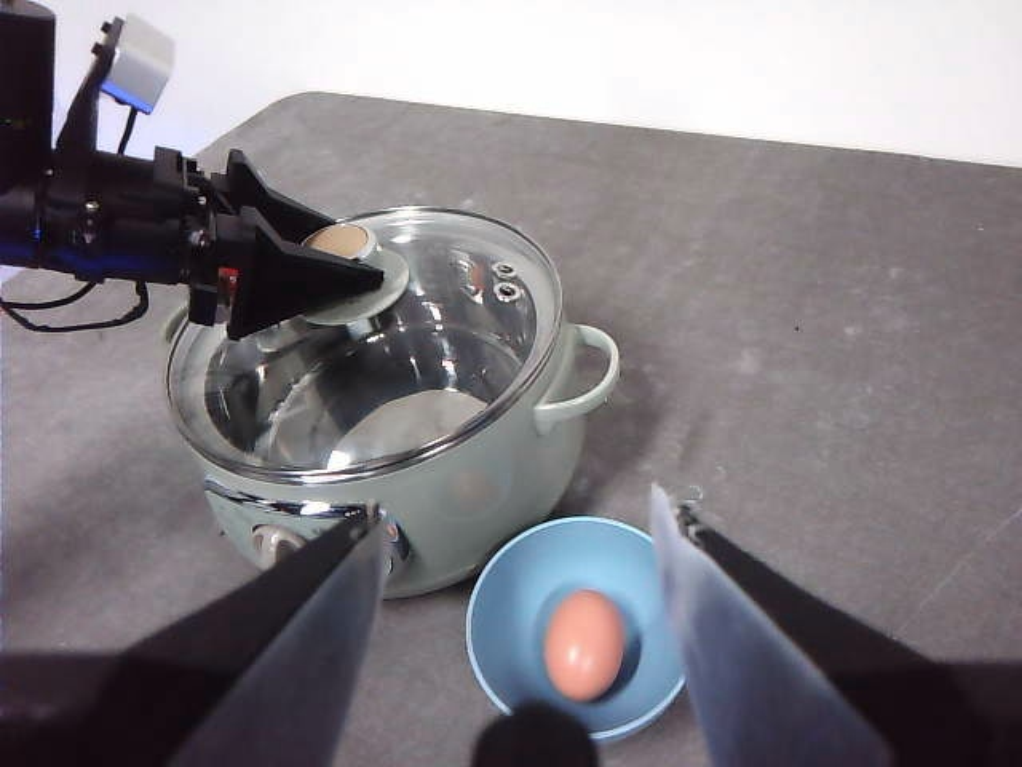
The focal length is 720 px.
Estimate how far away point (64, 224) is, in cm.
32.9
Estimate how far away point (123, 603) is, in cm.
47.9
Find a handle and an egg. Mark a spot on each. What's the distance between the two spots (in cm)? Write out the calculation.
Handle: pixel (548, 414), depth ≈ 39.2 cm
Egg: pixel (583, 643), depth ≈ 38.0 cm
Gap in the image plane ≈ 12.1 cm
Depth gap = 39.2 - 38.0 = 1.2 cm
Distance = sqrt(gap in the image plane^2 + depth gap^2) = sqrt(12.1^2 + 1.2^2) = 12.2 cm
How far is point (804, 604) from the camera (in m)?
0.093
